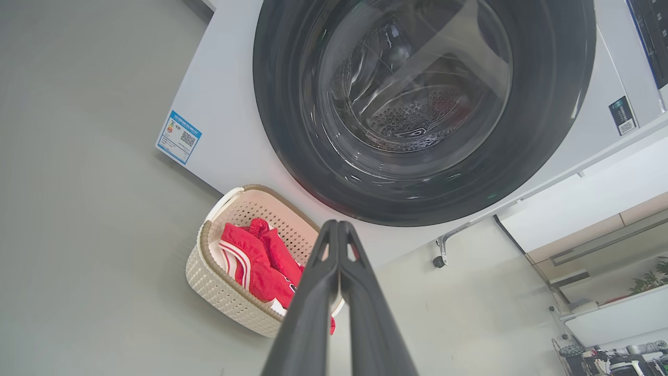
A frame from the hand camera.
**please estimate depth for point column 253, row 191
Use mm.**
492 mm.

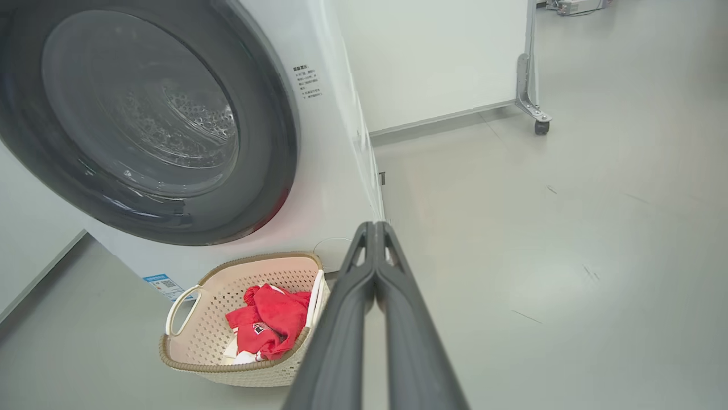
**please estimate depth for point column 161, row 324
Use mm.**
679 mm.

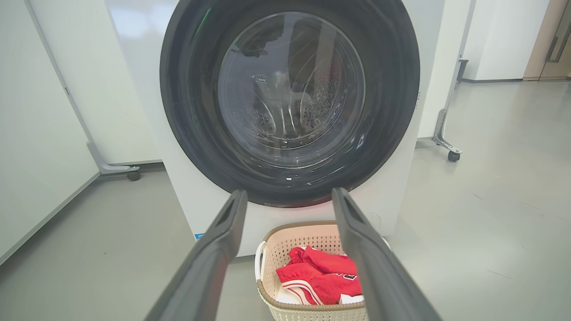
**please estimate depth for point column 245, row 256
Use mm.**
634 mm.

